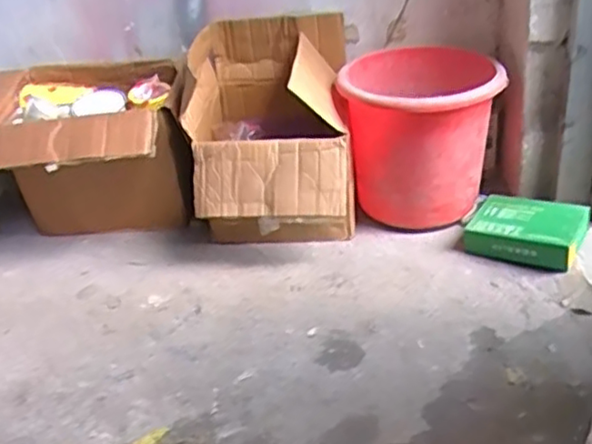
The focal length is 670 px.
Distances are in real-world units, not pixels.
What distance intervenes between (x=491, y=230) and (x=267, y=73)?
74.4cm

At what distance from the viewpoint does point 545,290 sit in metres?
1.403

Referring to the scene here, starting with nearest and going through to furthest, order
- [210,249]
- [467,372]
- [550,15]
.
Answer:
[467,372] < [550,15] < [210,249]

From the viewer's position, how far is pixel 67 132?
1.483 meters

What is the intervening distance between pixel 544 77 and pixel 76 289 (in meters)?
1.173

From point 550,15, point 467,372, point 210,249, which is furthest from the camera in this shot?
point 210,249

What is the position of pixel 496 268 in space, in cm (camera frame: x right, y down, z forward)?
(44.6, 10.5, 150.3)

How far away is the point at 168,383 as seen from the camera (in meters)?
1.219

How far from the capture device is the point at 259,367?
4.091 ft

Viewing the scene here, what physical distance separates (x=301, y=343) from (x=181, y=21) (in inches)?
39.15

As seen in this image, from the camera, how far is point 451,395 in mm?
1138

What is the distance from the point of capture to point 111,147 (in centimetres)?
144.9

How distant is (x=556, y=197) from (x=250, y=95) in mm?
846

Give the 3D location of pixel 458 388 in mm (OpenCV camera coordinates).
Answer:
(279, 285, 1155)

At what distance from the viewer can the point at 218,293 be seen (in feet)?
4.802

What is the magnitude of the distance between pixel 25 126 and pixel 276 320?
2.385 ft

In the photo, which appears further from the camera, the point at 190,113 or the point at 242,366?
the point at 190,113

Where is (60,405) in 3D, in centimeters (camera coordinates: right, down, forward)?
(-42.6, 33.1, 120.2)

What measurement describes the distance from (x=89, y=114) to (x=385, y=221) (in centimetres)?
75.7

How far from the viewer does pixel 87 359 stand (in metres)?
1.316

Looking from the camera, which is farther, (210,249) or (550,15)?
(210,249)

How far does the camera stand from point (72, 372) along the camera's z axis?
4.191 feet

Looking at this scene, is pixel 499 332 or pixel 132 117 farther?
pixel 132 117
